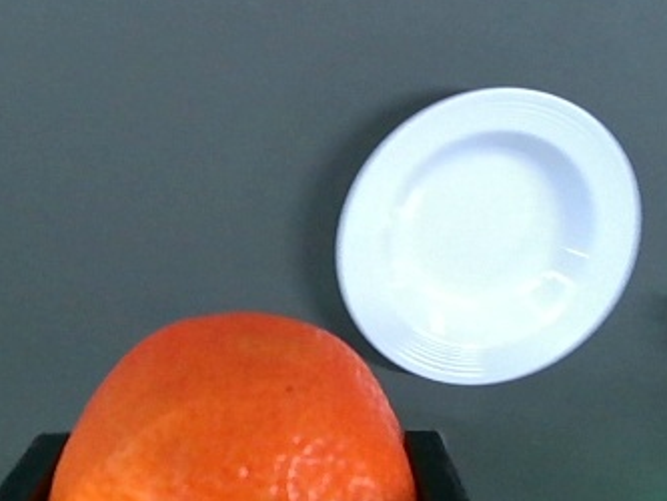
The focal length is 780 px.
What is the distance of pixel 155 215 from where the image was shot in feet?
1.74

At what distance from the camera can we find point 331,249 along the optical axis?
566 mm

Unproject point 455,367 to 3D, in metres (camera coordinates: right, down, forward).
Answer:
(0.090, 0.086, 0.586)

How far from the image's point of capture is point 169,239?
53.7 centimetres

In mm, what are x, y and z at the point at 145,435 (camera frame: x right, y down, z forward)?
(-29, 29, 121)

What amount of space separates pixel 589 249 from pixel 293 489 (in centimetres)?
50.0

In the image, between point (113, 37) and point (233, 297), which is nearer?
point (113, 37)

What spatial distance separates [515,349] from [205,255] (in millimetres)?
242

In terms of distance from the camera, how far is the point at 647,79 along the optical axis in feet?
1.87

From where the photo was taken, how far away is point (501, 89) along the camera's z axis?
51.5 cm

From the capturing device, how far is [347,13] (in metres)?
0.51

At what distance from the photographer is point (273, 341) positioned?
141 mm

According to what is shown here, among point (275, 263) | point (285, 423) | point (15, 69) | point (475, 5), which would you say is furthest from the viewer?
point (275, 263)

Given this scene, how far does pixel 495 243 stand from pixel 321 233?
13.0 centimetres

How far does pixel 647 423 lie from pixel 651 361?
59 millimetres

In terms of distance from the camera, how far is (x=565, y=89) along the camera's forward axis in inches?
22.09

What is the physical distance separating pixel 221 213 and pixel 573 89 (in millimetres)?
268

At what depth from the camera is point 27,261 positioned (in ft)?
1.71

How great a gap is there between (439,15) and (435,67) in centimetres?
3.5

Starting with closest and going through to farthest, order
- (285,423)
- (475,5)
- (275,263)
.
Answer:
(285,423) → (475,5) → (275,263)

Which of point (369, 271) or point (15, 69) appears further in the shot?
point (369, 271)

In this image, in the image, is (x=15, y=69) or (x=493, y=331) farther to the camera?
(x=493, y=331)

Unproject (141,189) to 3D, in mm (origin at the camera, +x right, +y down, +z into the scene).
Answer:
(-131, -42, 522)
